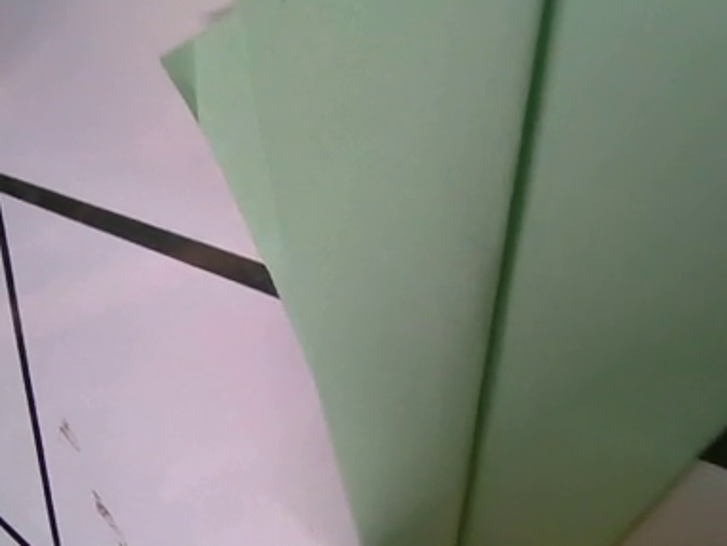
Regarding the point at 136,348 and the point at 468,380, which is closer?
the point at 468,380

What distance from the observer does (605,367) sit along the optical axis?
6.7 cm

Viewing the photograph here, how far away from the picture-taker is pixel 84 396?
14.3cm

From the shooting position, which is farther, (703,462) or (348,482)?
(348,482)

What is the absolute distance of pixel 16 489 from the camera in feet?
0.604

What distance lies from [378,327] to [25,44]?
0.267 feet

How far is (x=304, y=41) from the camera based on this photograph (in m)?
0.080

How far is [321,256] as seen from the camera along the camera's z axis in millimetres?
86

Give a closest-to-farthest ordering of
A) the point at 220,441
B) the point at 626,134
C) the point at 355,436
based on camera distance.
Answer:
the point at 626,134
the point at 355,436
the point at 220,441

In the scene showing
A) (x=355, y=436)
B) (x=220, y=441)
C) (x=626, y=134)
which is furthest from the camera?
(x=220, y=441)

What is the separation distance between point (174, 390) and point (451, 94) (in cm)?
7.2

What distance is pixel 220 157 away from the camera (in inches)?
3.80

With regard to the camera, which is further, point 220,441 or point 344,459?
point 220,441

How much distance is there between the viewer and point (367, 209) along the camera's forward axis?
80 mm

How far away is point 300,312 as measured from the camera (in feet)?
0.300

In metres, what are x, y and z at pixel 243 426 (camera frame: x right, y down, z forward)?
(-0.018, 0.023, 0.109)

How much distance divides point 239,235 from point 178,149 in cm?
1.5

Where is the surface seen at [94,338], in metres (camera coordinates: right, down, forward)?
(-0.048, 0.012, 0.134)

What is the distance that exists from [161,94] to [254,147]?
0.066 ft

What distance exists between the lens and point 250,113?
0.295 ft

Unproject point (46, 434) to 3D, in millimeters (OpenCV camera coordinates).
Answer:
(-70, 35, 161)

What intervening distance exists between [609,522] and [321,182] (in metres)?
0.046
